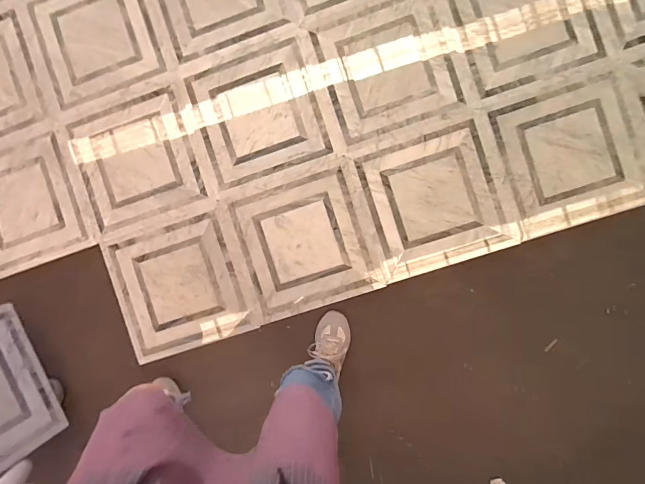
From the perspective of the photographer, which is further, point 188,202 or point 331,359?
point 188,202

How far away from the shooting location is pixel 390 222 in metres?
1.109

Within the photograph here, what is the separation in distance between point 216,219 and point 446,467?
985mm

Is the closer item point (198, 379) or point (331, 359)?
point (331, 359)

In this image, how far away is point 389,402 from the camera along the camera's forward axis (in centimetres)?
114.7

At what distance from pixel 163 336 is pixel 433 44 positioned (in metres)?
1.176

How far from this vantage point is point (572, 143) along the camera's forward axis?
1.053 m

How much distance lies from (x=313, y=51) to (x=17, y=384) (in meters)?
1.256

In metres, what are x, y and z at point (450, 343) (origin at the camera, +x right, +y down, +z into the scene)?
(0.376, 0.296, 1.121)

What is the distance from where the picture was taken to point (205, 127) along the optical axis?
45.27 inches

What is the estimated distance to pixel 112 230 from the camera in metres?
1.186

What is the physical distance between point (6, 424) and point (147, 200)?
69.1 centimetres

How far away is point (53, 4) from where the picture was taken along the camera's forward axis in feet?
3.916

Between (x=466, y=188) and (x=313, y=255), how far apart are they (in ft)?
1.571

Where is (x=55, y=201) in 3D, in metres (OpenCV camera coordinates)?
(-0.844, -0.128, 1.214)

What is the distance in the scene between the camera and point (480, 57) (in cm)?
109.1

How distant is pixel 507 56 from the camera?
1.081 metres

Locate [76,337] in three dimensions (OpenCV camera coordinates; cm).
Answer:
(-75.7, 29.4, 117.7)

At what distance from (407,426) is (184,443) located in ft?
2.371

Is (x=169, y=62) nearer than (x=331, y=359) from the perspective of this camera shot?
No

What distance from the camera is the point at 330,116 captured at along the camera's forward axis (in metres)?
1.121
